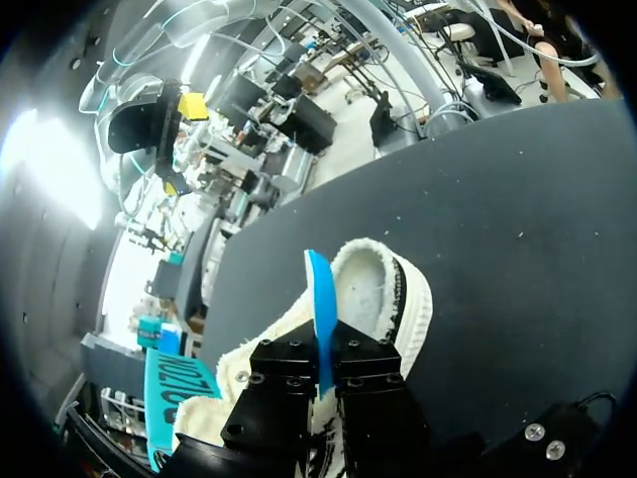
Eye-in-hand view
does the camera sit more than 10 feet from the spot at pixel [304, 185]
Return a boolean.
false

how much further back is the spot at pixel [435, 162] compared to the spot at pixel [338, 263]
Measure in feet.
0.1 feet

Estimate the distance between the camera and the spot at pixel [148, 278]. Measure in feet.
10.7 feet

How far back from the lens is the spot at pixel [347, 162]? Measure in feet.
5.5 feet

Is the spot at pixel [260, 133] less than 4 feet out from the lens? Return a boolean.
false

